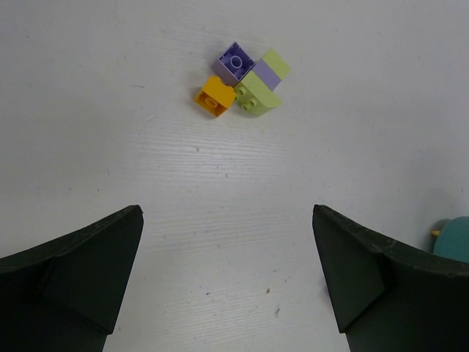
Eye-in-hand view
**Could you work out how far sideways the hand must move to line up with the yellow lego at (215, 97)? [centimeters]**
Left 1.4 centimeters

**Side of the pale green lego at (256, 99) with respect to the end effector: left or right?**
Right

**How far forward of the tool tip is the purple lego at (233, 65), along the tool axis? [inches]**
7.7 inches

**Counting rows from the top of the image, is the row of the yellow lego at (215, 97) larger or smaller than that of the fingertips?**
Smaller

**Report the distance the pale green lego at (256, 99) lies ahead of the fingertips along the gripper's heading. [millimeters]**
169 millimeters

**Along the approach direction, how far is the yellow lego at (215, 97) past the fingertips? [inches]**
6.1 inches

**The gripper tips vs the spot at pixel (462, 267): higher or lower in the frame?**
Higher

